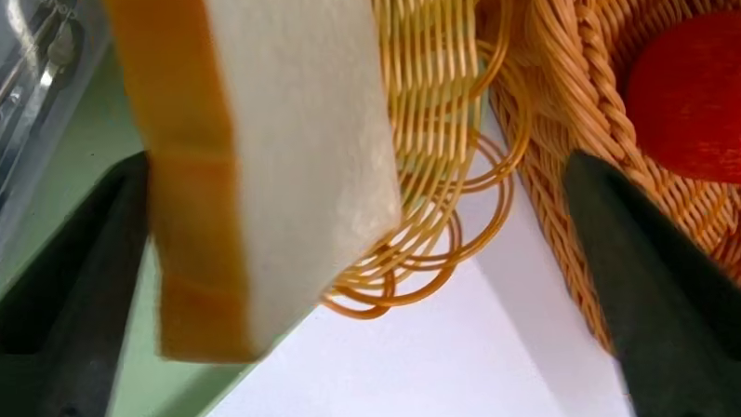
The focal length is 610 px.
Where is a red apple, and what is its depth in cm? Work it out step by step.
Location: (726, 94)
Endpoints: (729, 9), (729, 183)
Size in the image = 183 - 9 = 174 px
Real size ~ 7.4 cm
Distance from the camera = focal length * real size / size in the image = 610 * 7.4 / 174 = 25.9 cm
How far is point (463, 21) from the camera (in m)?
0.20
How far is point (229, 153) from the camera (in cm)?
9.9
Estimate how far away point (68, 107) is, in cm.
17.3
